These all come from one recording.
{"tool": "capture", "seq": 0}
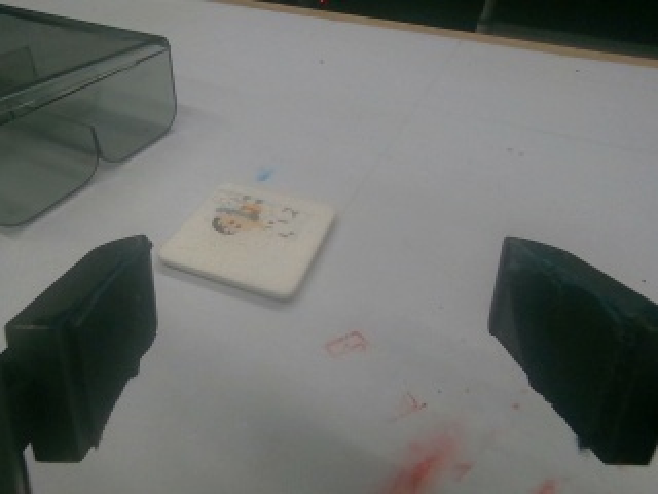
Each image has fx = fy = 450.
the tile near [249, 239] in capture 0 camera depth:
18.2 cm
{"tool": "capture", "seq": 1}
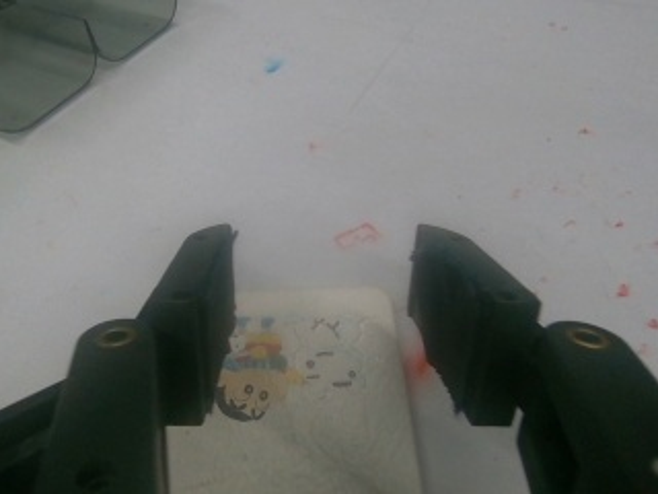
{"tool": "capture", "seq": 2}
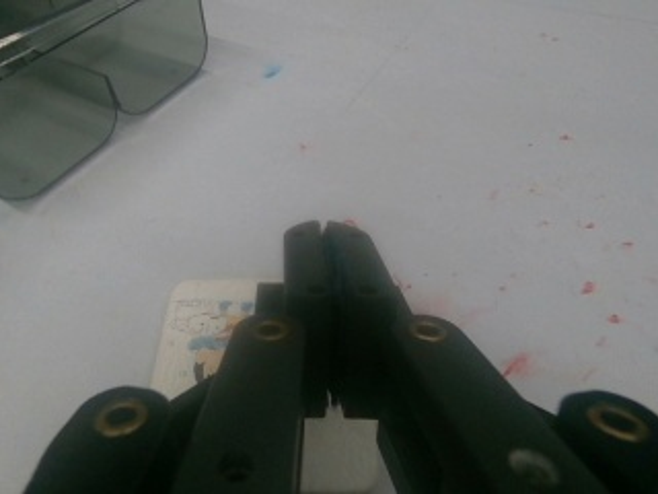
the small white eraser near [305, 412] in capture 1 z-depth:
10.7 cm
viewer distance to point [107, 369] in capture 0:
6.8 cm
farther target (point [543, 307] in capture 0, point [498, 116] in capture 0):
Point [498, 116] in capture 0
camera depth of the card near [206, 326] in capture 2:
12.5 cm
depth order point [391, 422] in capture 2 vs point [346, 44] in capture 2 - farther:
Point [346, 44] in capture 2
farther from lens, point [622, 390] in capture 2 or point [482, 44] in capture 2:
Point [482, 44] in capture 2
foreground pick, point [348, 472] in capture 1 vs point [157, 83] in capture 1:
Point [348, 472] in capture 1
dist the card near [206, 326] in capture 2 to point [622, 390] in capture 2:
11.0 cm
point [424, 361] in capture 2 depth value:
6.4 cm
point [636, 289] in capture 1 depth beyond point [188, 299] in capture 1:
6.3 cm
